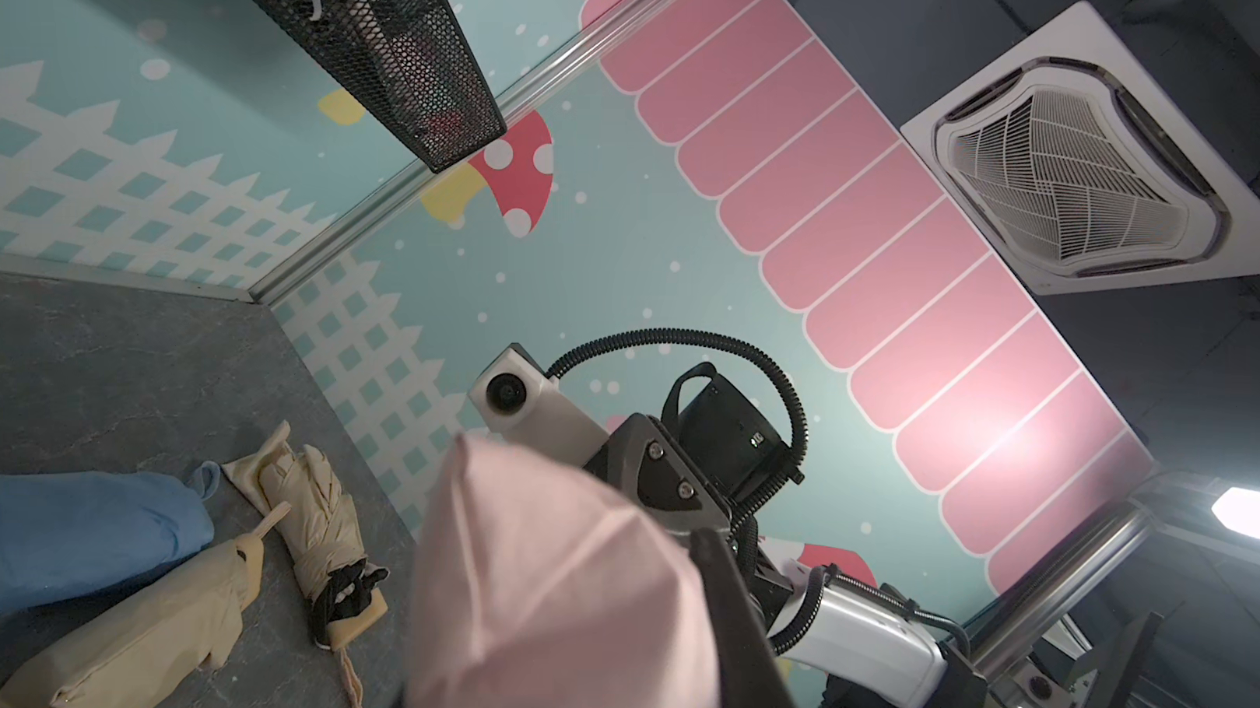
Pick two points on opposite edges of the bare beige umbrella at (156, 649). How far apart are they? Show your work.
Actual size ≈ 5.8 cm
Endpoints: (124, 600), (179, 682)
Size in pixels = √((179 − 124)² + (682 − 600)²) = 99 px
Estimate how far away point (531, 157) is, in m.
0.837
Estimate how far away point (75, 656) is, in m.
0.270
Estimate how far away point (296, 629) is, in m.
0.460
